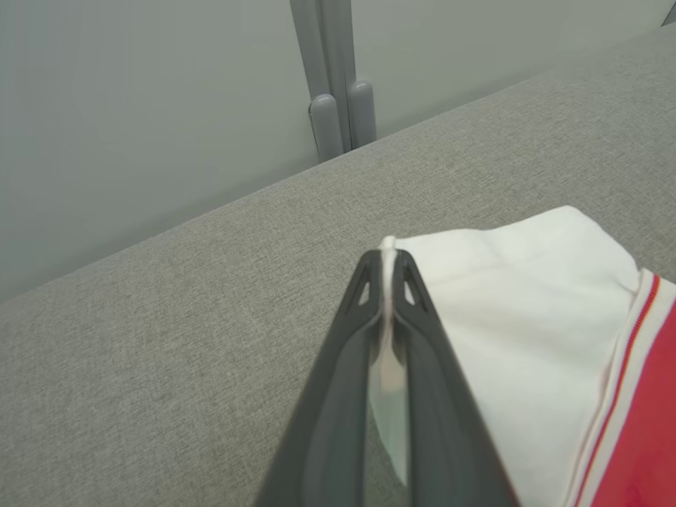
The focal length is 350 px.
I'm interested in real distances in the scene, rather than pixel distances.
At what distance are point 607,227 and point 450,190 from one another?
9.5 centimetres

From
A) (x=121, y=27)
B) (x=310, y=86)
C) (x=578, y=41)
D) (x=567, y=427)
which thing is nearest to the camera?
(x=567, y=427)

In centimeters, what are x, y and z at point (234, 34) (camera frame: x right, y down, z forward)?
(-11.5, -24.4, 38.1)

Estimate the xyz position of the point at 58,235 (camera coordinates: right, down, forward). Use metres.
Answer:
(-0.354, -0.023, 0.461)

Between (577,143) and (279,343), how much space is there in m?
0.24

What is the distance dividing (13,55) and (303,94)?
0.969 feet

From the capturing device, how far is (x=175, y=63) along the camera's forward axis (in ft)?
1.24

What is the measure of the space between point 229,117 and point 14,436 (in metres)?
0.38

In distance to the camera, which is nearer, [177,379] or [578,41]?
[177,379]

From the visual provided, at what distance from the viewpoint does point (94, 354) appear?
0.635 ft

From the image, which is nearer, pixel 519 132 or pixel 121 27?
pixel 519 132

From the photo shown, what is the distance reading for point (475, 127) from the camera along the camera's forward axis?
0.25m

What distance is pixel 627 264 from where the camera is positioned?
0.524ft

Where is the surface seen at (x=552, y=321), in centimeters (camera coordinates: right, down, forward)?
(9.7, 3.1, 14.5)

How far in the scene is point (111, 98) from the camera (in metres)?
0.38

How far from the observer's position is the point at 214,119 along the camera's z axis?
44.4 cm

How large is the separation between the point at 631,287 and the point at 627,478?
88 millimetres

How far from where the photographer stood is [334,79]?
480 mm

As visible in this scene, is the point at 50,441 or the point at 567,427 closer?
the point at 567,427

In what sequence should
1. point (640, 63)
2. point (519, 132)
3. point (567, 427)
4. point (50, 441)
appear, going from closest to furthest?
1. point (567, 427)
2. point (50, 441)
3. point (519, 132)
4. point (640, 63)

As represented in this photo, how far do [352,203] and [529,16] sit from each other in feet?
1.97

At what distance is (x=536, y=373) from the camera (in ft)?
0.45

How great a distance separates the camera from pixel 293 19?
396 mm
